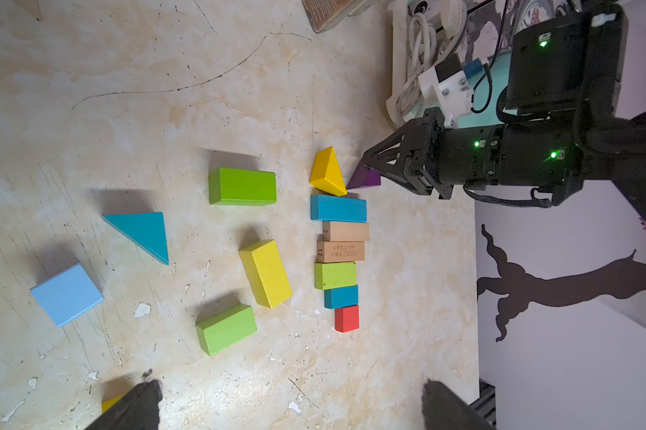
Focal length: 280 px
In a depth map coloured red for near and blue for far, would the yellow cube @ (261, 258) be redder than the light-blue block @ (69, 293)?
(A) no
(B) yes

A

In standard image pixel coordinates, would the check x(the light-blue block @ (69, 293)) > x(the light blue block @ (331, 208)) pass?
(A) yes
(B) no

B

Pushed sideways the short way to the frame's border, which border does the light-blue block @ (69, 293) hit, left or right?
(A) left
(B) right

A

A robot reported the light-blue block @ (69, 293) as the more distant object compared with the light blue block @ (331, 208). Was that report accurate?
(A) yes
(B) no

B

